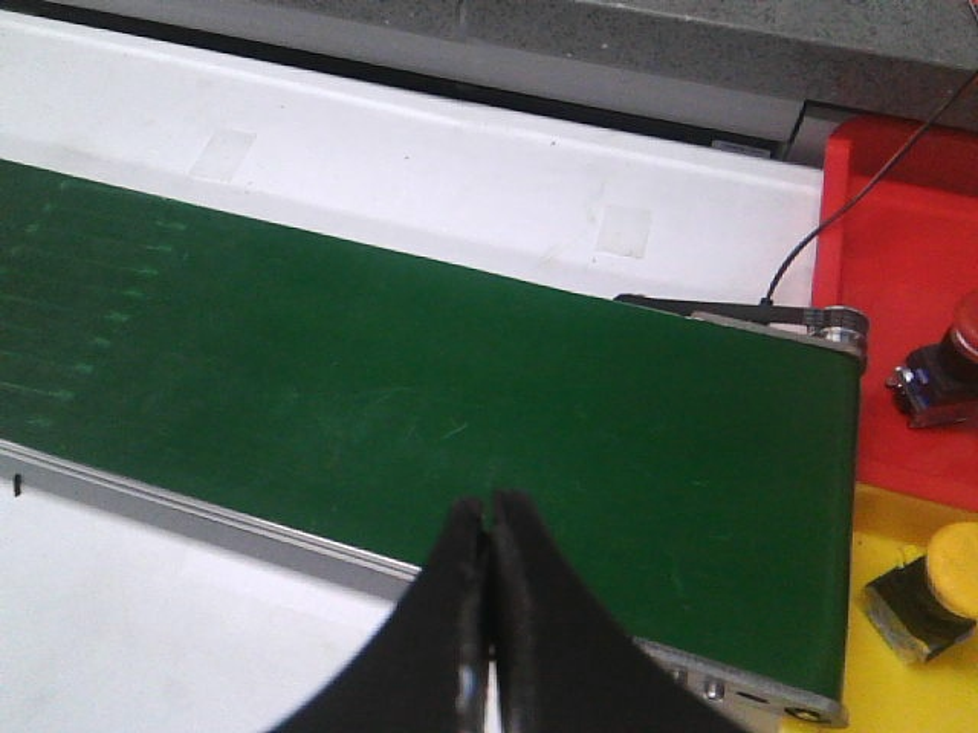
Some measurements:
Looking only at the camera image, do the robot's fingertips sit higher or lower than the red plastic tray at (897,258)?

The robot's fingertips are lower in the camera image.

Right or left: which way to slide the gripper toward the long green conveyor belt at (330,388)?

From what I can see, left.

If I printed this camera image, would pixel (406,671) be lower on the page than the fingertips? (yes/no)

Yes.

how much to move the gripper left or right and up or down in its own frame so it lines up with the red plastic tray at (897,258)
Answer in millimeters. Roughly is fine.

Move 243 mm right and 35 mm down.

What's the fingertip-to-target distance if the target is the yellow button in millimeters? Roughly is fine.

Close to 242 mm.

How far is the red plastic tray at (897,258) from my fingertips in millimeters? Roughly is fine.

That's about 416 mm.

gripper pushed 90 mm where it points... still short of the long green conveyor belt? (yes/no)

yes

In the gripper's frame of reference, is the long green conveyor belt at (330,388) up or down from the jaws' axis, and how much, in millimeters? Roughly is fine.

Move the gripper 63 mm down.

